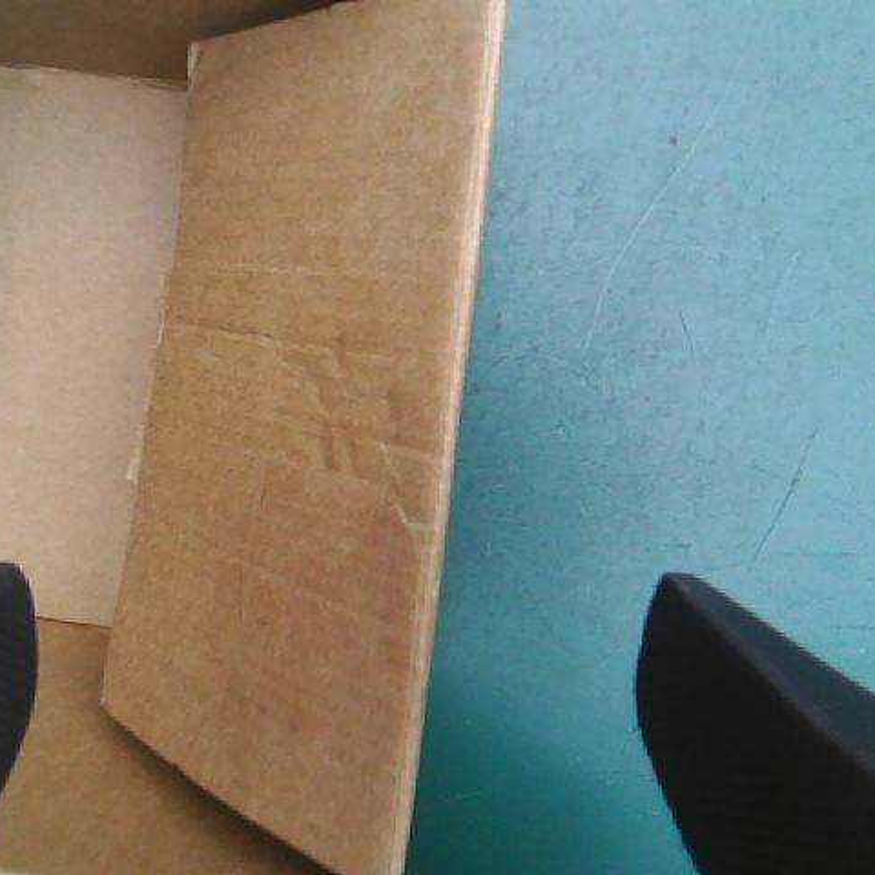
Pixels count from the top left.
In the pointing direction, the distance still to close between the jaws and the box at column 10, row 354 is 7.0 inches.
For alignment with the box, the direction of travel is left.
